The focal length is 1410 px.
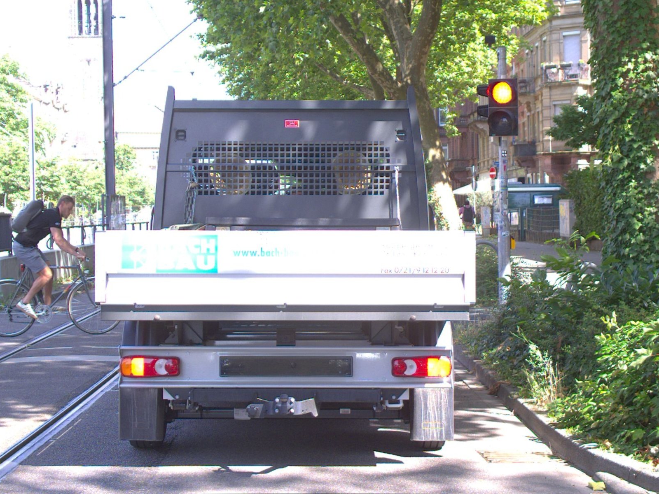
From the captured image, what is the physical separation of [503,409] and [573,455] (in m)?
2.16

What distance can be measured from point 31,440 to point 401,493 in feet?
9.64

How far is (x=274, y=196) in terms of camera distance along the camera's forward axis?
1007 centimetres

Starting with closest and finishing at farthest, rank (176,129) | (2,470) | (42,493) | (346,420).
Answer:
(42,493), (2,470), (346,420), (176,129)

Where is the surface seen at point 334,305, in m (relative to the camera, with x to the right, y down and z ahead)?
(0.03, 0.31, 7.67)

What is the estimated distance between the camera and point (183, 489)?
7.75 m

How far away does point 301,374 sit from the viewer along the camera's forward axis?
8186 mm

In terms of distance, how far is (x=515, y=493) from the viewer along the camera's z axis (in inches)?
305

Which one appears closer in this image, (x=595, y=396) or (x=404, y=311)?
(x=404, y=311)

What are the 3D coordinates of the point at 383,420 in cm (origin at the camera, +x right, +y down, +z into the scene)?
(34, 108, 888)

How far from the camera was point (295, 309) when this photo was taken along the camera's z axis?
768 centimetres

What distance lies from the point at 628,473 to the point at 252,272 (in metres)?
2.33

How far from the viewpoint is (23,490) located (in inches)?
303

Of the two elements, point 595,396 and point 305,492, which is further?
point 595,396

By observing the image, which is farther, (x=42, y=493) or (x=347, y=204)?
(x=347, y=204)

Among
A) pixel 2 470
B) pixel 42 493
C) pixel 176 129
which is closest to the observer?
pixel 42 493

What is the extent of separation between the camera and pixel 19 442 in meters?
9.34

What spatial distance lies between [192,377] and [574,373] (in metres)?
4.12

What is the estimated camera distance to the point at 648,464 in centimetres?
796

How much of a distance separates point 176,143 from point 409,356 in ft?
9.26

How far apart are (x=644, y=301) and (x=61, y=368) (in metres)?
5.76

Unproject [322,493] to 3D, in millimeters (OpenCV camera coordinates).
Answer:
(-37, 1329, 7666)

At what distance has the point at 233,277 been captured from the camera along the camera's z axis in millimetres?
7700
